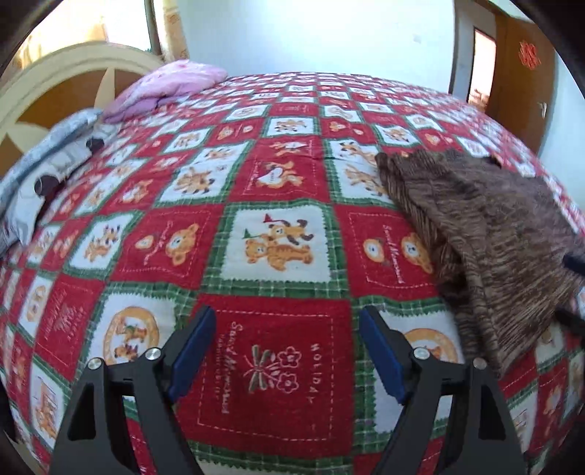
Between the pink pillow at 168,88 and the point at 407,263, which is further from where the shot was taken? The pink pillow at 168,88 is the farther one.
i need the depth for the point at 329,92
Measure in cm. Maybe 52.7 cm.
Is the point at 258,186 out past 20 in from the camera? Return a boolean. False
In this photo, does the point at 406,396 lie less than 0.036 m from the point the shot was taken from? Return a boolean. False
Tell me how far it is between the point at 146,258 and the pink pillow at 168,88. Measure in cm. Somewhere around 91.4 cm.
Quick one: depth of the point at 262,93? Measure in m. The depth is 0.545 m.
